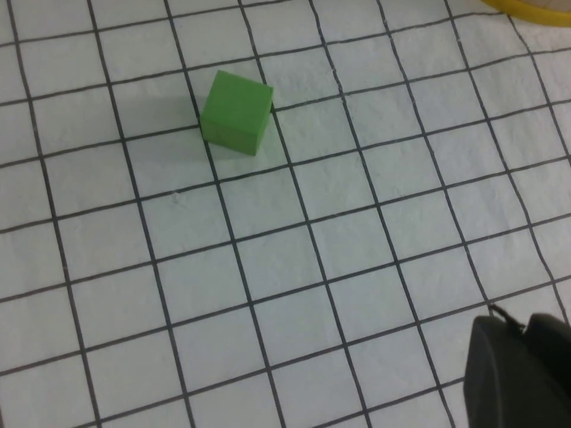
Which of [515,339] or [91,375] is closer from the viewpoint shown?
[515,339]

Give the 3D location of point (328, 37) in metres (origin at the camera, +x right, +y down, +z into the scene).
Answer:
(0.031, -0.125, 0.383)

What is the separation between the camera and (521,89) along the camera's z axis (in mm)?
390

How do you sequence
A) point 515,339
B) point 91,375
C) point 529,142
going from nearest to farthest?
point 515,339
point 91,375
point 529,142

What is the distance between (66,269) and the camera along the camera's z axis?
31.7cm

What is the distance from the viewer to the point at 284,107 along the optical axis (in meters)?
0.363

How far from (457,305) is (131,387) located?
0.201m

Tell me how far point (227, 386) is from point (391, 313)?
0.351ft

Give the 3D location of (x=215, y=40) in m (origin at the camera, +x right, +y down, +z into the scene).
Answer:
(-0.048, -0.119, 0.372)

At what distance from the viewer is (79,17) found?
1.196 ft

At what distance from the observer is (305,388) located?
311 millimetres

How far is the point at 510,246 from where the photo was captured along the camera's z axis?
13.87 inches

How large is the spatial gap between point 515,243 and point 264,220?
0.552ft

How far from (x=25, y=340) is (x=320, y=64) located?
0.253m

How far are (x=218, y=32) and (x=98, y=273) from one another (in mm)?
180

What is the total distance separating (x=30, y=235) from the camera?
32.1 centimetres

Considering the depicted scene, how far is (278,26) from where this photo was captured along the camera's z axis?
0.381m

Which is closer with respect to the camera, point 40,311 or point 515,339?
point 515,339

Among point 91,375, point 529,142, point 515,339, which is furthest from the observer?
point 529,142

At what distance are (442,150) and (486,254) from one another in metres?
0.077

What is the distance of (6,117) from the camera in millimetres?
340

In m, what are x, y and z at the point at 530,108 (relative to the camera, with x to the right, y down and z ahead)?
(0.178, -0.077, 0.387)
